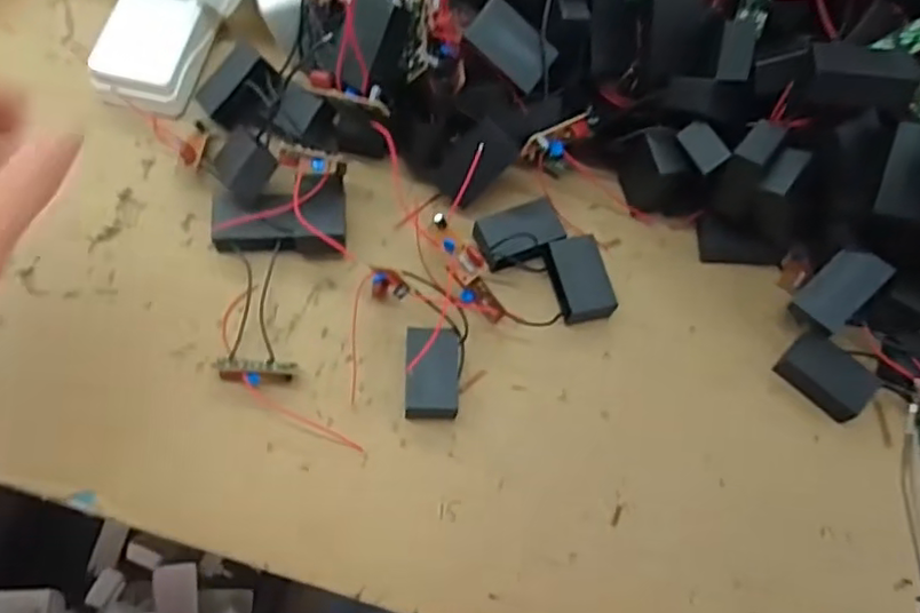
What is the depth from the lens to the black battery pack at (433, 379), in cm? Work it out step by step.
Opposite edges: (434, 327), (433, 419)
Real span across the view ≈ 5.0 cm
Span in pixels = √((434 - 433)² + (419 - 327)²) = 92 px
Focal length ≈ 690 px
Depth = focal length · real span / span in pixels = 690 · 5.0 / 92 = 37.5 cm
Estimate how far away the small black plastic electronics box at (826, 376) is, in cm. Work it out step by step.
Opposite edges: (790, 345), (866, 407)
Real span across the view ≈ 5.5 cm
Span in pixels = √((866 - 790)² + (407 - 345)²) = 98 px
Depth = focal length · real span / span in pixels = 690 · 5.5 / 98 = 38.7 cm
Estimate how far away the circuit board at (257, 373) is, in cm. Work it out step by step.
Opposite edges: (216, 369), (297, 373)
Real span across the view ≈ 4.4 cm
Span in pixels = √((297 - 216)² + (373 - 369)²) = 81 px
Depth = focal length · real span / span in pixels = 690 · 4.4 / 81 = 37.5 cm
